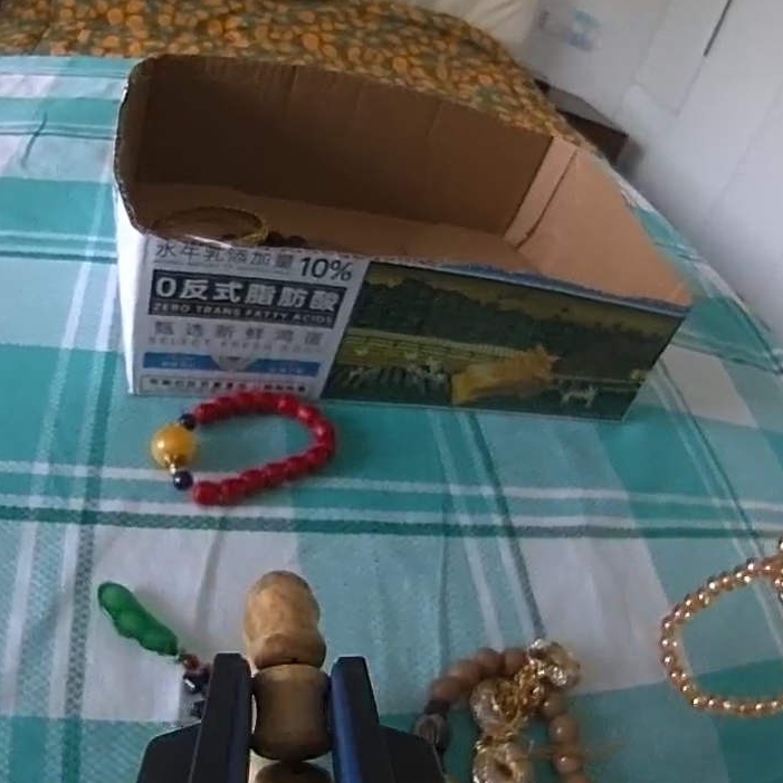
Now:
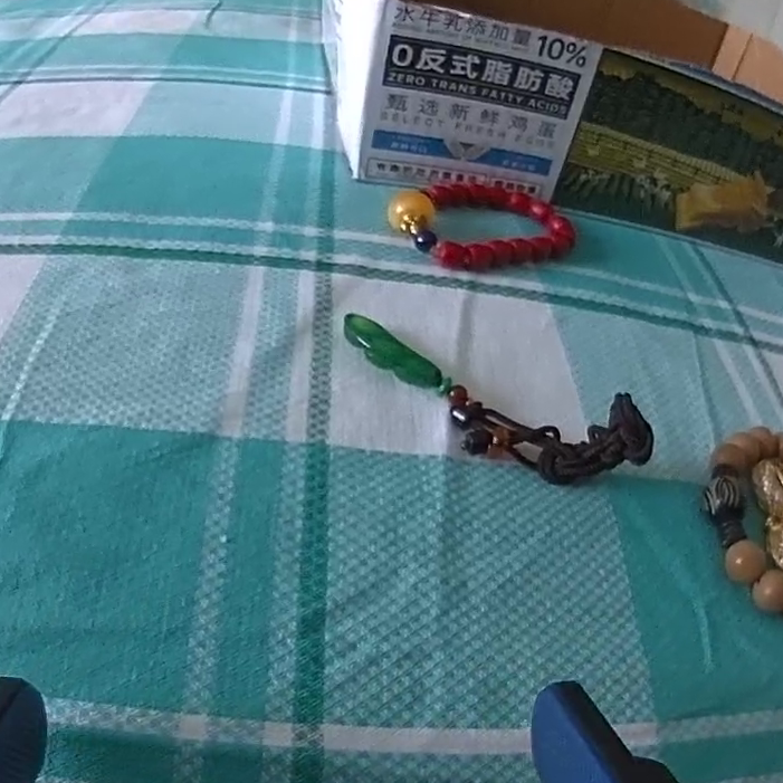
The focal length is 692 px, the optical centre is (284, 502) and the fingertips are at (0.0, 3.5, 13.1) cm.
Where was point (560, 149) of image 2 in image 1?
[327, 353]
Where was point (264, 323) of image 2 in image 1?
[33, 592]
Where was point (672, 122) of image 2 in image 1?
[446, 316]
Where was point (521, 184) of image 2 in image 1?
[290, 386]
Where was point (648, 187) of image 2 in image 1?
[421, 373]
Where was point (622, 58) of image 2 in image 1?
[390, 268]
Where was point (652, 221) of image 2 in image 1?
[428, 400]
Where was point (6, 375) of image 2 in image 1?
out of view
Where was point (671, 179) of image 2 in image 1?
[445, 364]
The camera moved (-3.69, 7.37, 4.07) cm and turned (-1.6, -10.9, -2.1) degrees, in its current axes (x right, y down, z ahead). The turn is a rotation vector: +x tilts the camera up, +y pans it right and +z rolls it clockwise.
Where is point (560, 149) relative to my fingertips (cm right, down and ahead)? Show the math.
Same point in image 1: (327, 353)
Lens distortion: too large to triangulate
Estimated depth ≈ 23.8 cm
Right of the camera ≈ 11.2 cm
Down from the camera ≈ -14.3 cm
Offset = (right, down, depth) - fingertips = (11.2, -14.3, 23.8) - (0.0, 3.5, 13.1) = (11.2, -17.8, 10.7) cm
If I closed now, would that point be between the fingertips? no
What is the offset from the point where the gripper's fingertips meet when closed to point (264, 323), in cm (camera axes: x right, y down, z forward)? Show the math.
Same point in image 1: (33, 592)
Lens distortion: small
With the camera's turn undone = (33, 592) rotated by (1.6, 10.9, 2.1) degrees = (172, 562)
Parallax in y = 562 - 323 = 239 px
Pixels from centre = 562 - 502 = 60 px
Depth = (focal length · move down - pixels from centre · move ahead) / parallax = (692 · 7.37 - 60 · 4.07) / 239 = (5100.04 - 244.2) / 239 = 4855.84 / 239 = 20.3 cm
Right of the camera = (x - centre x) · depth / focal length = (264 - 284) · 20.3 / 692 = -0.6 cm
Down from the camera = (y - centre y) · depth / focal length = (323 - 502) · 20.3 / 692 = -5.3 cm
Offset = (right, down, depth) - fingertips = (-0.6, -5.3, 20.3) - (0.0, 3.5, 13.1) = (-0.6, -8.8, 7.2) cm
If I closed now, would that point be between the fingertips? no
